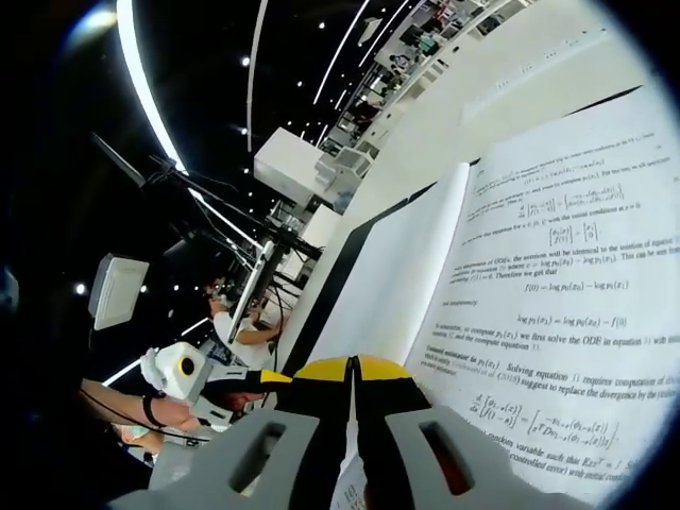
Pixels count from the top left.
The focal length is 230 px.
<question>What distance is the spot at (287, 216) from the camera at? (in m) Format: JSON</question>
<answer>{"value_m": 4.991}</answer>
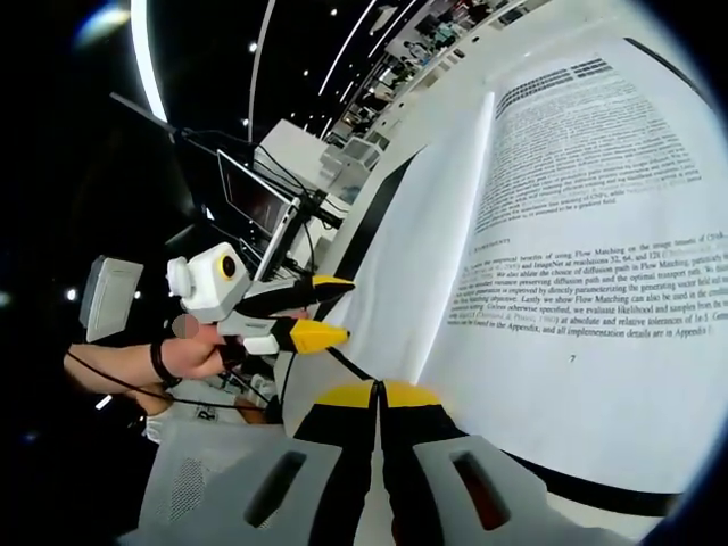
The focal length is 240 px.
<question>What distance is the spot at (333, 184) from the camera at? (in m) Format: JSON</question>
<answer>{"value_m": 4.152}</answer>
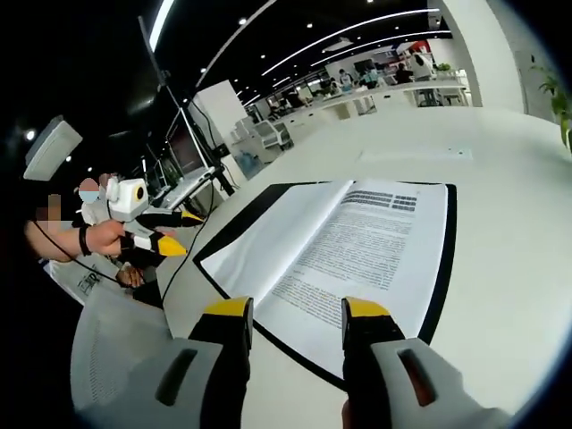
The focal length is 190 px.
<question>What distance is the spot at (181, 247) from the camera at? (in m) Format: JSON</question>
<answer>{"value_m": 0.255}</answer>
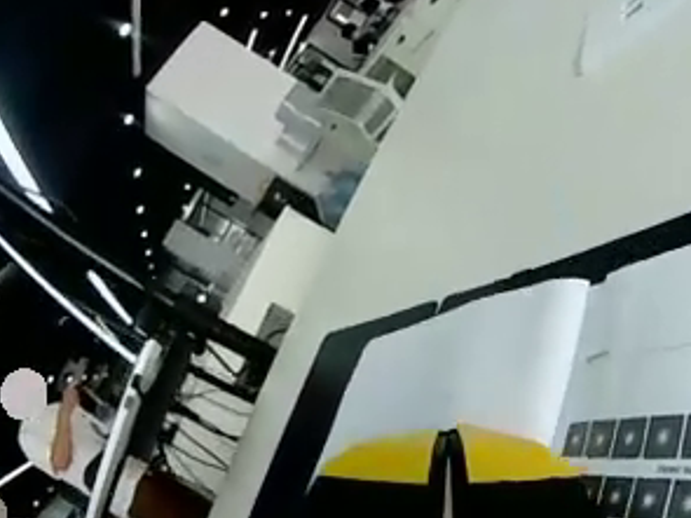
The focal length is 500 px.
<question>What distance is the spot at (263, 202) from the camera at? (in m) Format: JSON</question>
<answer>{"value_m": 4.733}</answer>
